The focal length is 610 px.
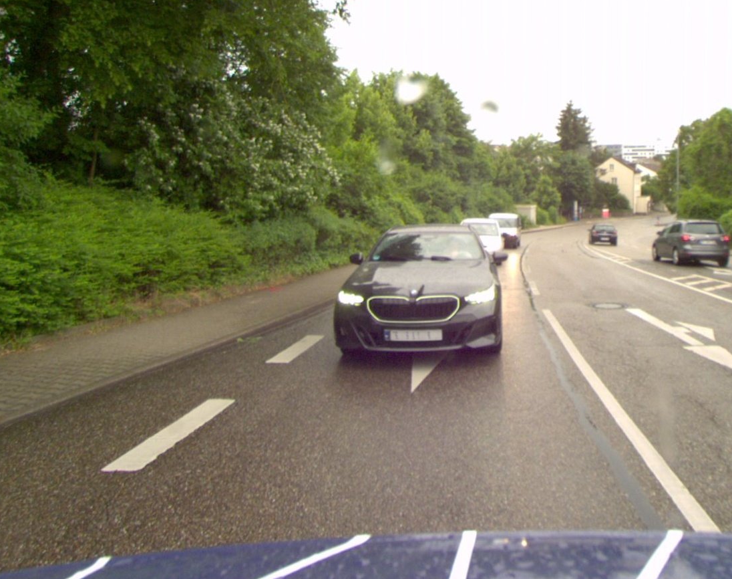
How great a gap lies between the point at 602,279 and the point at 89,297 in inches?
479

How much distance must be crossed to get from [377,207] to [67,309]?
1669cm

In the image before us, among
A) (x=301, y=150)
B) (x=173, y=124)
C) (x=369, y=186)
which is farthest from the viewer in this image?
(x=369, y=186)

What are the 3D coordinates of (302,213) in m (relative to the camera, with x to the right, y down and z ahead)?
(-1.57, -2.11, 16.96)

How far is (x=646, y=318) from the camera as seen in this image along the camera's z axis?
943cm

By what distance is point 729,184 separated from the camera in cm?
4199

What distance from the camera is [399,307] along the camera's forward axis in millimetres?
6425

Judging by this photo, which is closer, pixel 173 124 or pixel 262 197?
pixel 173 124

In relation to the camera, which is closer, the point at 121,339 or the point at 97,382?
the point at 97,382

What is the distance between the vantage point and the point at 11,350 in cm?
781

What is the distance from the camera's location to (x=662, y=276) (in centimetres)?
1588

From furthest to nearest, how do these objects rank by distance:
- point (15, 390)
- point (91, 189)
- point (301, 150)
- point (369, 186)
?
point (369, 186)
point (301, 150)
point (91, 189)
point (15, 390)

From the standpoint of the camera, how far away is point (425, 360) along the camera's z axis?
246 inches

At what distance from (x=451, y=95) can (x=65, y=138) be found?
5413 centimetres

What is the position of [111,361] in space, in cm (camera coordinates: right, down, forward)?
(-280, 78, 776)

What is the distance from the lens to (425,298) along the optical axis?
20.9 feet

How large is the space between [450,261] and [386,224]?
15030 millimetres

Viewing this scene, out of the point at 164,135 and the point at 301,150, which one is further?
the point at 301,150

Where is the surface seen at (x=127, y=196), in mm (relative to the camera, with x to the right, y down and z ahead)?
(-4914, -2067, 13984)

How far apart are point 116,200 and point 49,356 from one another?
480cm

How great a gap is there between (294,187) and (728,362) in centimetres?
1135

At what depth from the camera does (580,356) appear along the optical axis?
720 centimetres

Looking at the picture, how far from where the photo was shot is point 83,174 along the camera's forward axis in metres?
13.9
